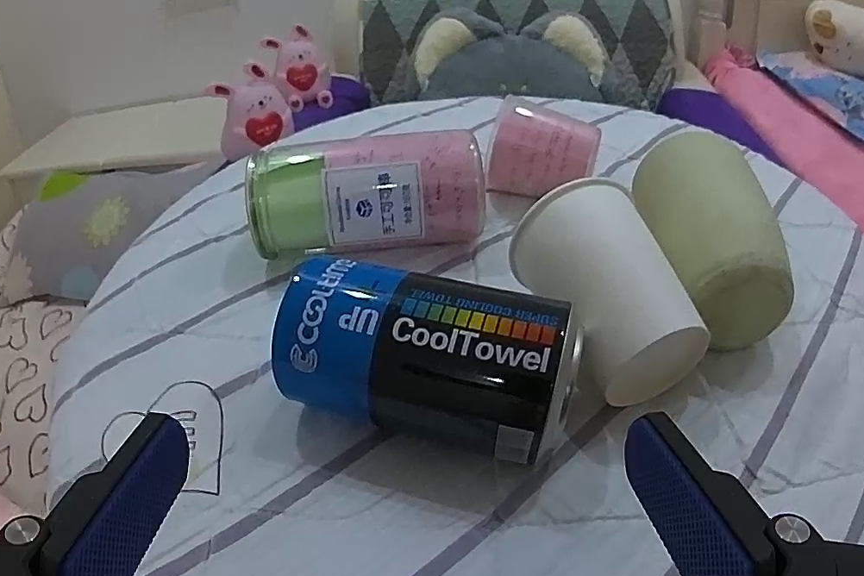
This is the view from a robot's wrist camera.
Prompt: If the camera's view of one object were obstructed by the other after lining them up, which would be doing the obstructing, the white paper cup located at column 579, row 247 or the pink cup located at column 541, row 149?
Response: The white paper cup.

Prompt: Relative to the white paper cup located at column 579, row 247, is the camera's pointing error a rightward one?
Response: No.

